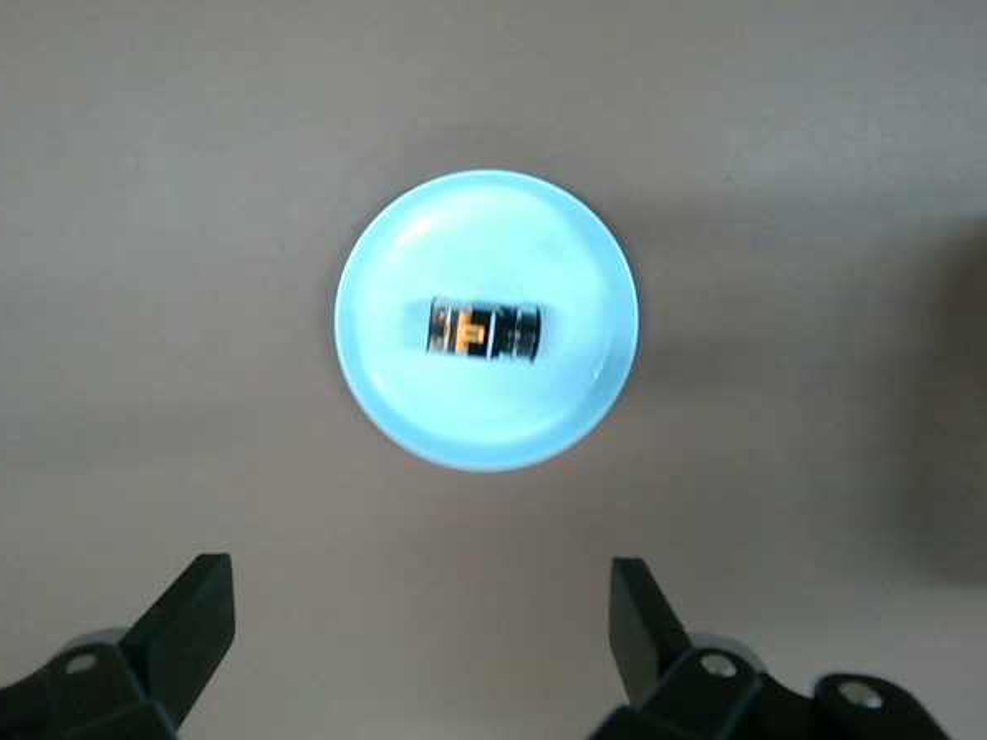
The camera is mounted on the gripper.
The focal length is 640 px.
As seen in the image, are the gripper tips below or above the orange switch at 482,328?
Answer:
Below.
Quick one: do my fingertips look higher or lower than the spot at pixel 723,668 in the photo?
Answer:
Higher.
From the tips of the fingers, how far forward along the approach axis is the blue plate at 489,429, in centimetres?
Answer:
25.5 cm.
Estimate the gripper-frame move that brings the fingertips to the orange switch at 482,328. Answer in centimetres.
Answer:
Right 2.2 cm; up 5.6 cm; forward 21.7 cm.
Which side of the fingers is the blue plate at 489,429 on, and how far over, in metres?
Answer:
Right 0.027 m.
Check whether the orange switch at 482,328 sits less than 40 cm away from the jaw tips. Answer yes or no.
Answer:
Yes.
